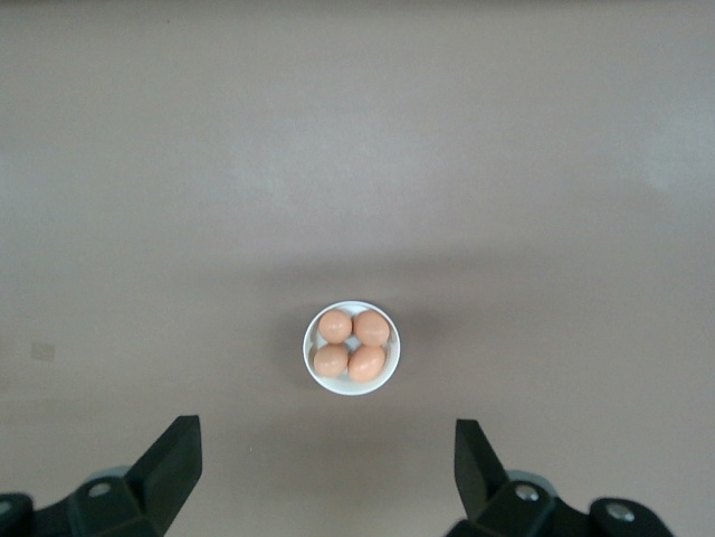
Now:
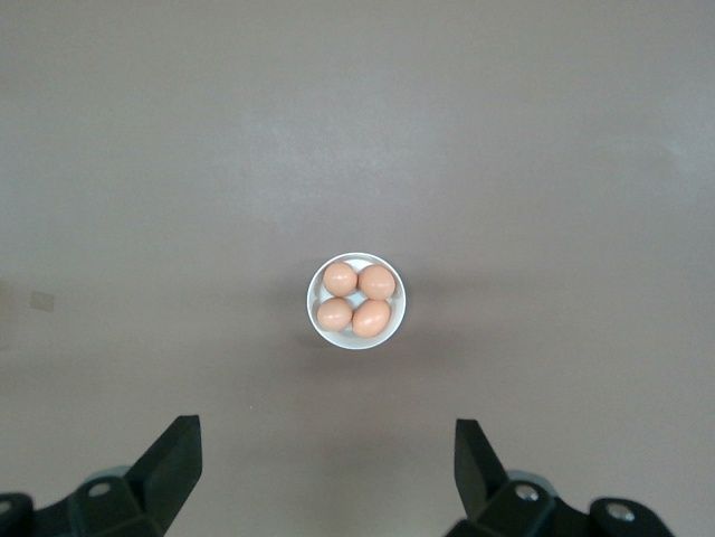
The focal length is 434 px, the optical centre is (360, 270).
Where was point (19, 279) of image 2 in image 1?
[19, 330]
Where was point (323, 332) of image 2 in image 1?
[320, 379]
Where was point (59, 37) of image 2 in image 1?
[53, 95]
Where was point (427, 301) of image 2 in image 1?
[422, 343]
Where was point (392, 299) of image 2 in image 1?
[387, 343]
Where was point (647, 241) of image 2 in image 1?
[638, 278]
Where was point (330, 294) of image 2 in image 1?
[325, 341]
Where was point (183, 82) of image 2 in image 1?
[176, 135]
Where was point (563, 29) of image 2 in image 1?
[551, 74]
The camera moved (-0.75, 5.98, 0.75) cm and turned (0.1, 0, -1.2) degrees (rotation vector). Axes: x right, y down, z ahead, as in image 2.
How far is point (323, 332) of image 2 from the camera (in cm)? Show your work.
In image 1: (320, 379)
Lens distortion: small
Corrected for the turn = (320, 379) rotated by (-0.1, 0, 1.2) degrees = (318, 379)
Parallax in y = 379 - 332 = 47 px
Pixels from centre = 379 - 270 = 109 px
Depth = (focal length · move down - pixels from centre · move ahead) / parallax = (434 · 5.98 - 109 · 0.75) / 47 = (2595.32 - 81.75) / 47 = 2513.57 / 47 = 53.5 cm
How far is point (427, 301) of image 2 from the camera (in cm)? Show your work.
In image 1: (422, 343)
Lens distortion: small
Corrected for the turn = (422, 343) rotated by (-0.1, 0, 1.2) degrees = (420, 345)
Parallax in y = 345 - 301 = 44 px
Pixels from centre = 345 - 270 = 75 px
Depth = (focal length · move down - pixels from centre · move ahead) / parallax = (434 · 5.98 - 75 · 0.75) / 44 = (2595.32 - 56.25) / 44 = 2539.07 / 44 = 57.7 cm
